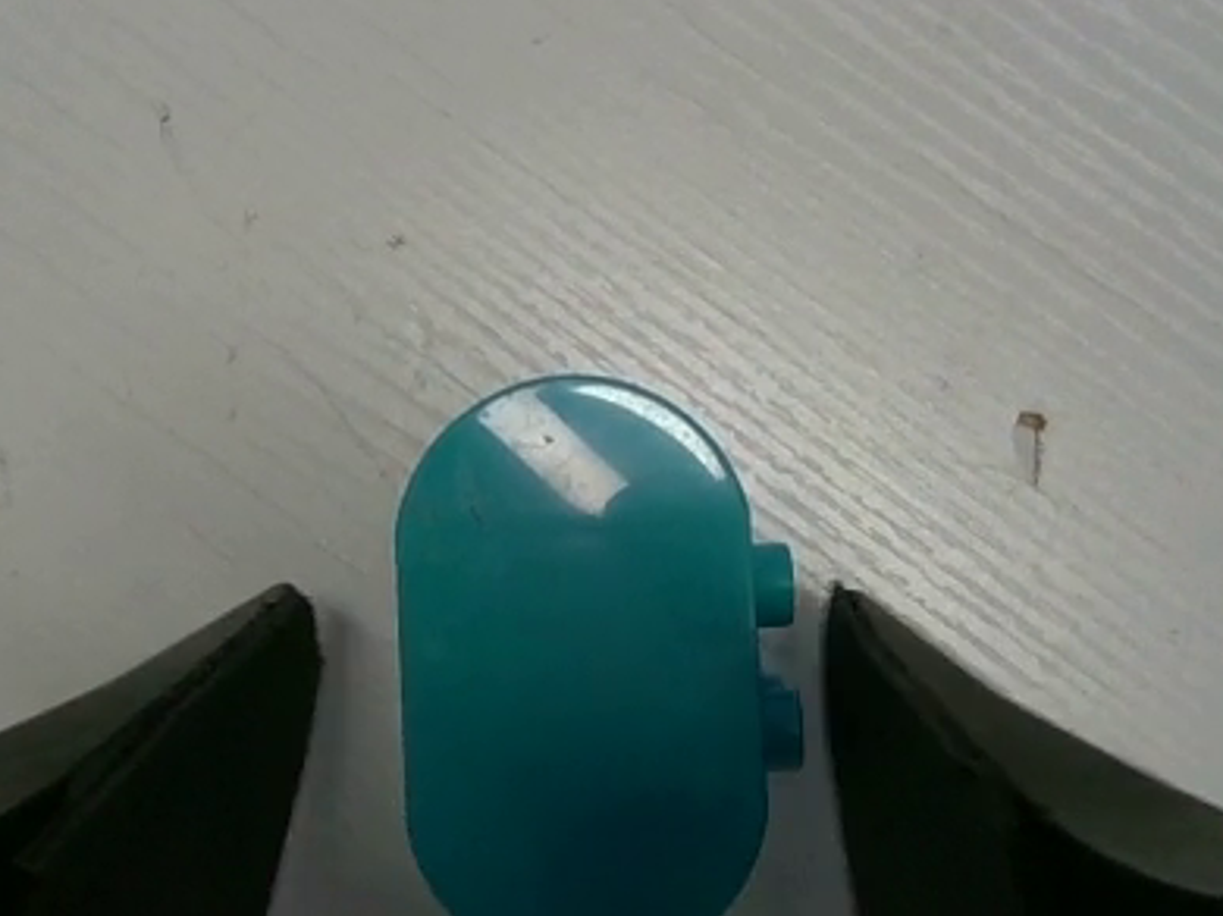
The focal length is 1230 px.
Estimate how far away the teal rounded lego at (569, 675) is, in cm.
12.7
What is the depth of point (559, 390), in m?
0.13
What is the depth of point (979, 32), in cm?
16.4
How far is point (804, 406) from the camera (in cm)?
16.0
